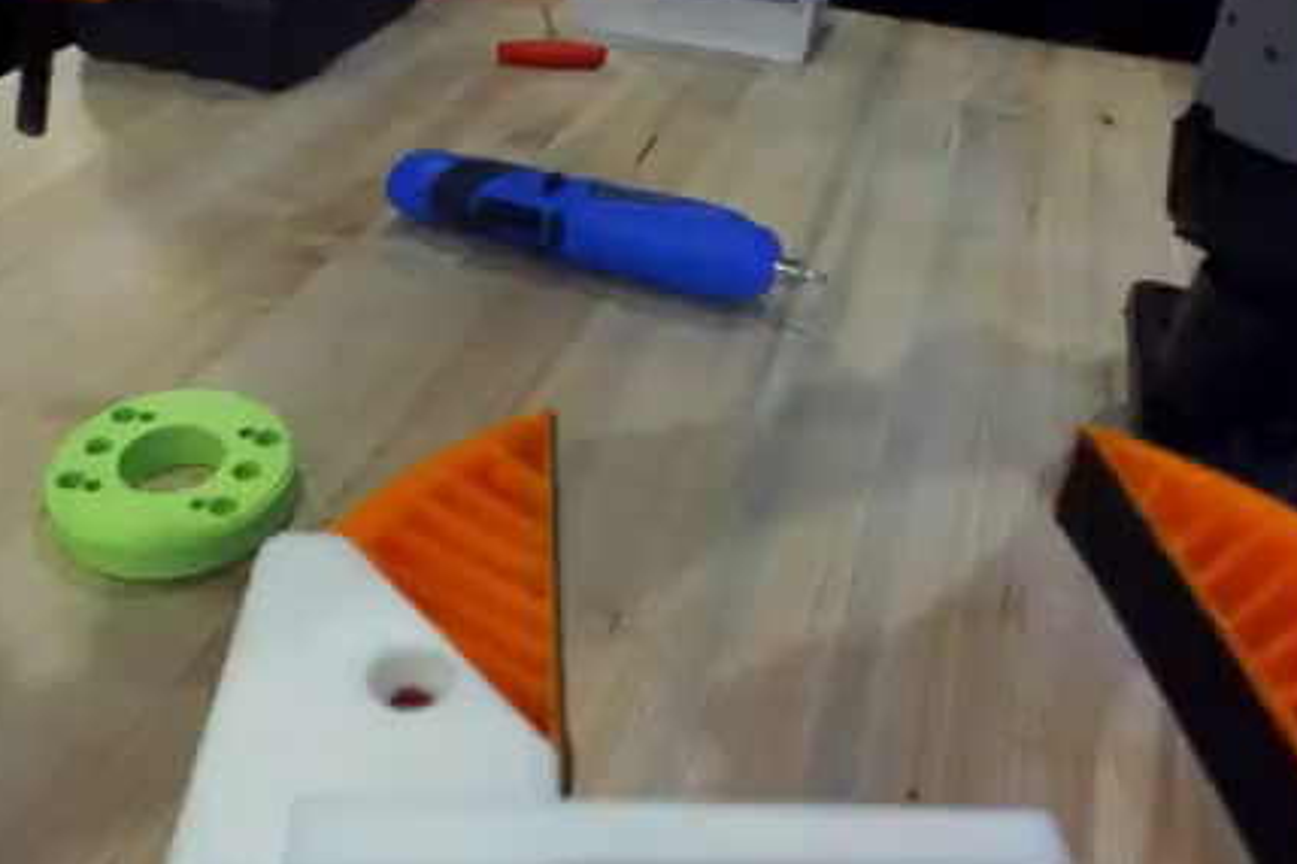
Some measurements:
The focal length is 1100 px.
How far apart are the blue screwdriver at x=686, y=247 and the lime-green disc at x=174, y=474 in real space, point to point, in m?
I get 0.249 meters.
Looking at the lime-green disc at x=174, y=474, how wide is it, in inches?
Just about 3.3 inches.
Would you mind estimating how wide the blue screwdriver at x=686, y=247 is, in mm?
That'd be about 41 millimeters.
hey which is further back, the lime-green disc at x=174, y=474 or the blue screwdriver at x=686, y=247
The blue screwdriver.
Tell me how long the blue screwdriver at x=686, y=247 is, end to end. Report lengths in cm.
Around 22.8 centimeters long.
